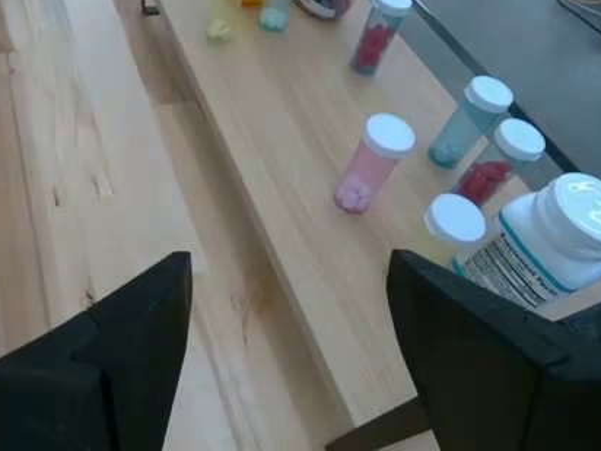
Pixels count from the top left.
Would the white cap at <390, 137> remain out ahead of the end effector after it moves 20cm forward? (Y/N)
N
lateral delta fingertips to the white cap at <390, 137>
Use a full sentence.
Relative to the jaws, the side-to-side position of the white cap at <390, 137> is 6.2cm right.
